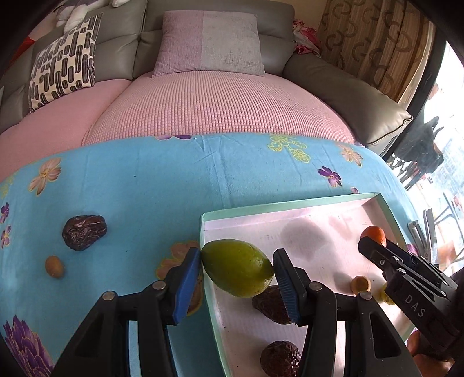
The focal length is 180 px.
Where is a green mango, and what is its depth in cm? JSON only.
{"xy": [236, 268], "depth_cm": 10.4}
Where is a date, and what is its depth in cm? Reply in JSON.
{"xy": [271, 304], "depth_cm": 12.3}
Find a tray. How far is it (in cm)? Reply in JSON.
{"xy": [290, 206], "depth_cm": 18.5}
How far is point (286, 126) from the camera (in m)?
0.356
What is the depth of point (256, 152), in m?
0.260
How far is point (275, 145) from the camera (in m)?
0.283
